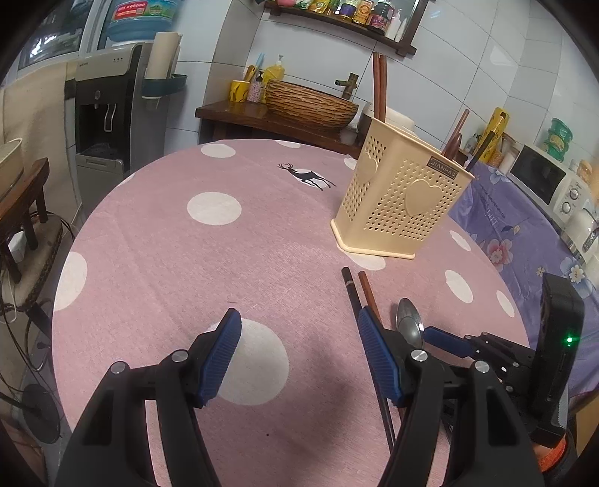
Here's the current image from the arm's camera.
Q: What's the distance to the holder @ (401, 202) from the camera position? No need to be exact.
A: About 9 in.
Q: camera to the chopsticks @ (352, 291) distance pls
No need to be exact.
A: About 9 in.
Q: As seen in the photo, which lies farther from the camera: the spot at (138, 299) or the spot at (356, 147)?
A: The spot at (356, 147).
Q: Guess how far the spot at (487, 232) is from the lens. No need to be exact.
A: About 29 in.
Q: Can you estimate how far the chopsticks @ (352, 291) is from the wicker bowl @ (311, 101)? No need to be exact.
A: About 28 in.
